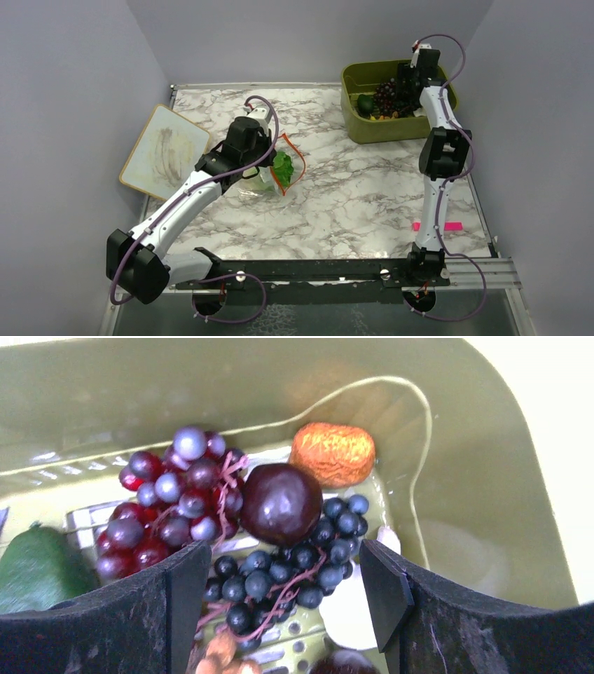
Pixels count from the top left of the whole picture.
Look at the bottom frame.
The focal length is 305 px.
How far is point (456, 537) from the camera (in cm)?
19.6
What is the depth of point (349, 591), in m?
0.237
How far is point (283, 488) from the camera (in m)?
0.201
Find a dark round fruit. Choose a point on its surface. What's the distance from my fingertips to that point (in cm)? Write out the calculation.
Where the fingertips would meet: at (285, 545), depth ≈ 14.9 cm
Dark round fruit: at (281, 504), depth ≈ 20.1 cm
Forward = object depth − fingertip depth = 20.1 − 14.9 = 5.2 cm
Right of the fingertips ≈ -0.5 cm
Down from the fingertips ≈ -2.1 cm
Total distance = √(forward² + right² + down²) = √(5.2² + (-0.5)² + (-2.1)²) = 5.6 cm
